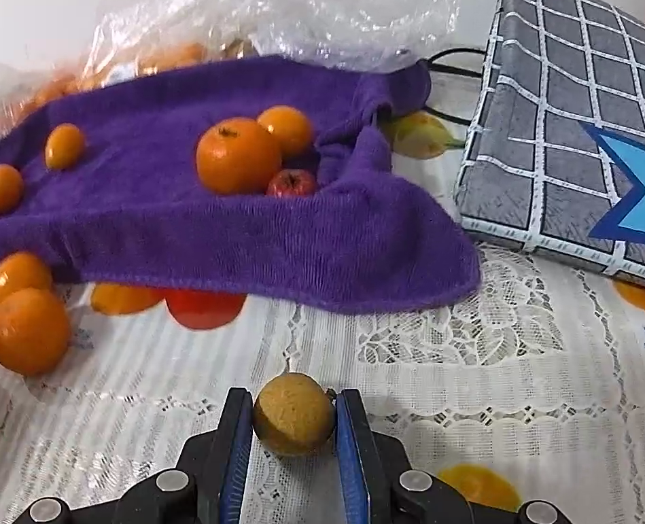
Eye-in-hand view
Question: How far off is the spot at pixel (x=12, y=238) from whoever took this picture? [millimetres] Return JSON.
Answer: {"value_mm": 177}

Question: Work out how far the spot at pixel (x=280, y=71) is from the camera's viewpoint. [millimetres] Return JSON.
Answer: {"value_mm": 300}

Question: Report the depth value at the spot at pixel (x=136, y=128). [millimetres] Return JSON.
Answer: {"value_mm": 314}

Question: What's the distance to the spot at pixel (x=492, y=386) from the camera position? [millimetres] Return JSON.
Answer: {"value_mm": 129}

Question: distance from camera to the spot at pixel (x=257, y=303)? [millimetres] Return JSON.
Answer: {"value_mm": 168}

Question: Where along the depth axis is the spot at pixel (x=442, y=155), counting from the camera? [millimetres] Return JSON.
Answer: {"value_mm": 239}

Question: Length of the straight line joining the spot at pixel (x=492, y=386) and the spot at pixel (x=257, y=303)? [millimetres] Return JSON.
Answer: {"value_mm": 96}

